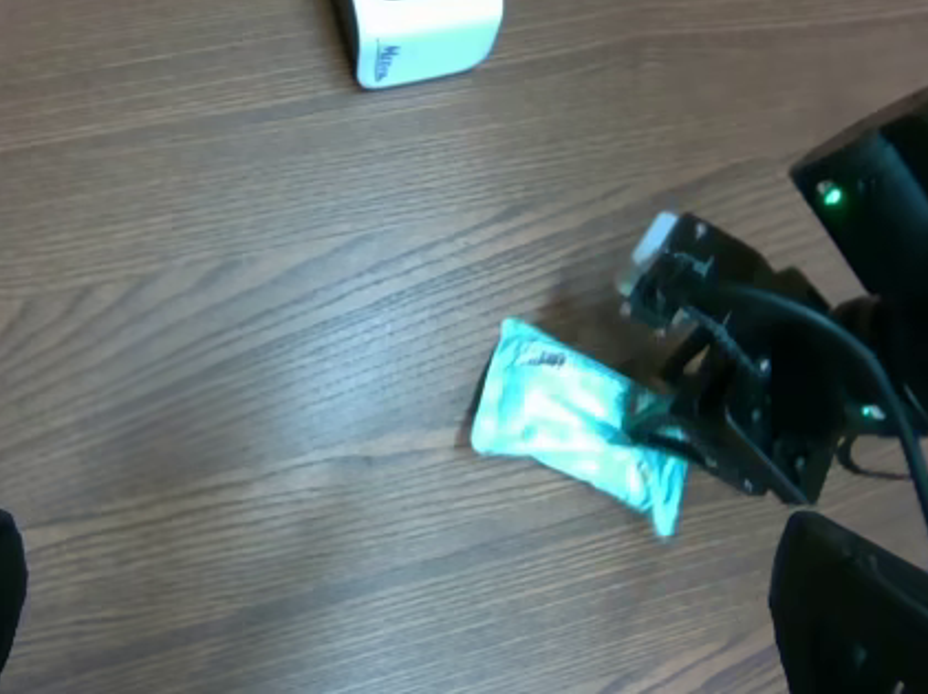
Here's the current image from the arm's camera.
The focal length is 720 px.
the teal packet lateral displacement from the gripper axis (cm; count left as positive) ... -10
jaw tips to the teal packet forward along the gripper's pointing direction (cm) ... 28
